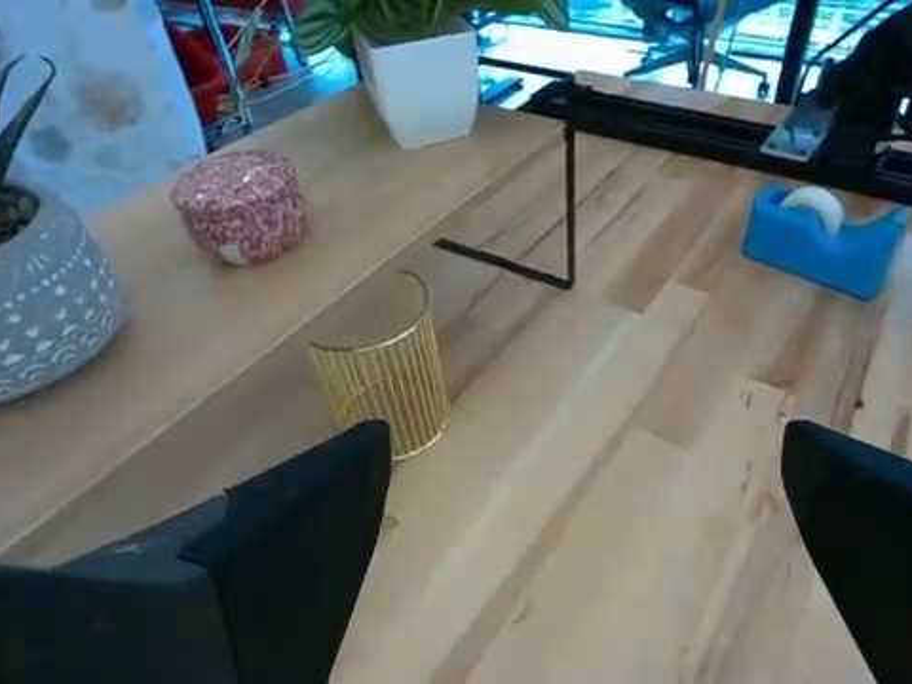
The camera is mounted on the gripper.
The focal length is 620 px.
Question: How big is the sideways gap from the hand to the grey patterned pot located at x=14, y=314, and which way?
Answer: 199 mm to the left

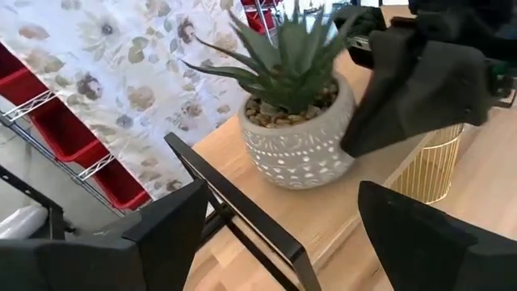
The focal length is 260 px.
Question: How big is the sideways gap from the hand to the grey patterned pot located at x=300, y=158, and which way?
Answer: 17 mm to the right

